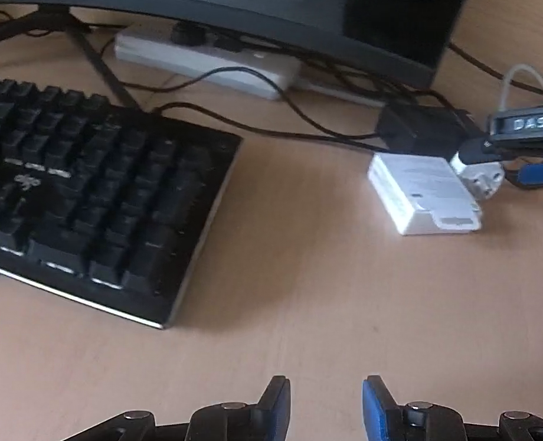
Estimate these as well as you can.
What's the depth of the surface at (373, 267) in this frame? Tell me briefly. -> The camera is separated from the surface at (373, 267) by 27.8cm.
Give me the depth of the surface at (461, 262). Answer in a sentence. -> The camera sees the surface at (461, 262) at a depth of 29.9cm.
In terms of distance from the camera, does the surface at (208, 336) exceed the surface at (296, 211)? -> Nope
Which of these two is further from the camera: the surface at (522, 435), the surface at (151, 231)? Answer in a sentence. -> For the surface at (522, 435) versus the surface at (151, 231), the deeper object is the surface at (151, 231).
How much distance separates the camera from the surface at (272, 233)? Tell me briefly. -> The surface at (272, 233) lies at roughly 28.2cm from the camera.
What is the distance between the surface at (208, 336) and the surface at (373, 267), measured point to point? Answer in a sentence. -> The distance of the surface at (208, 336) from the surface at (373, 267) is about 11.8cm.
